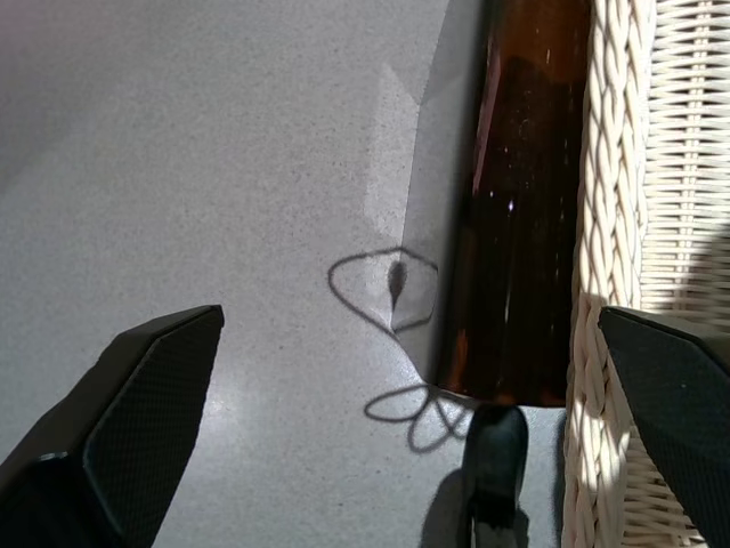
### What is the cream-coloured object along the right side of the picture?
A woven wicker basket

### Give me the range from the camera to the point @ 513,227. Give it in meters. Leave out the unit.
0.179

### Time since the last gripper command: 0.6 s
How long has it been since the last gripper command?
It has been 0.6 s since the last gripper command.

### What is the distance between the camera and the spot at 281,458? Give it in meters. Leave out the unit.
0.556

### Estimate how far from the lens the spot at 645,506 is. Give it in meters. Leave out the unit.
0.171

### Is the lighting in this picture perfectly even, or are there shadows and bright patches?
The lighting is uneven, with shadows and bright patches on the grey surface.

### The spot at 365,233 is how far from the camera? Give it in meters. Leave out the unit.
0.541

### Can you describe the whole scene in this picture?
A glossy dark brown object lies on a speckled grey surface, right beside a cream woven basket. A black item sits just below it, and thin looping dark lines show on the surface to its left. Two dark ribbed gripper fingers reach in from the left and right edges.

